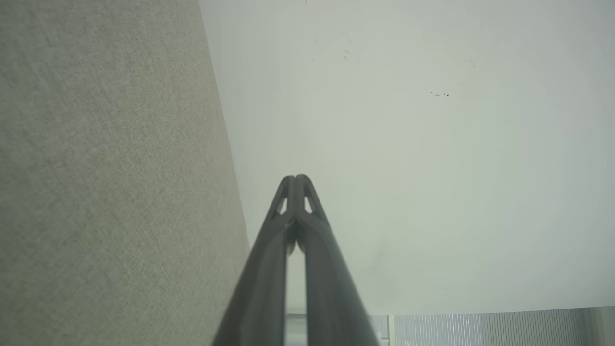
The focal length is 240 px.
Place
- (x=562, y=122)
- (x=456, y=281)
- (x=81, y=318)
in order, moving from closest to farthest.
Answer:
(x=81, y=318) → (x=562, y=122) → (x=456, y=281)

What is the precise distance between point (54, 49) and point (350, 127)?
580mm

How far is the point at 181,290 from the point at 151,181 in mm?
132

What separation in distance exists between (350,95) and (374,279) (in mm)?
797

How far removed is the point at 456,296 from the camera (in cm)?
94.7

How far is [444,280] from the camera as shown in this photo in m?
0.920

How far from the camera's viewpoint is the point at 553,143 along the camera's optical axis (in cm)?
60.6

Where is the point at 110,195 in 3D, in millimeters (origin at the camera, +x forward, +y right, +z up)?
(164, -140, -22)

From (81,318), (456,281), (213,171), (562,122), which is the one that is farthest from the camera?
(456,281)

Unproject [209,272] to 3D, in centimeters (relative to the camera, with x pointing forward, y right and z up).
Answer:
(31.9, -13.3, -14.7)

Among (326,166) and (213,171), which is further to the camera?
(326,166)

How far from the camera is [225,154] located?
385mm

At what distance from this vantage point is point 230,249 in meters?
0.401

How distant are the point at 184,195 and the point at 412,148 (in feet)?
2.007

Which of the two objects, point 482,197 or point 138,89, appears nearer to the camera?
point 138,89

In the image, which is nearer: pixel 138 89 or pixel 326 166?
pixel 138 89

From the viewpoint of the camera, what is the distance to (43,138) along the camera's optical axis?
0.394 feet

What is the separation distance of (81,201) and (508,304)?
4.576 ft

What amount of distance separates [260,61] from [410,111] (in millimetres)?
400

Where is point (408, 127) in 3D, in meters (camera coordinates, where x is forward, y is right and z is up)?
(0.638, 0.280, 0.105)

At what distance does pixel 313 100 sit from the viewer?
598mm

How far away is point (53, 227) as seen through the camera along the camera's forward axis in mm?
125

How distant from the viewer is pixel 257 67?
1.824ft
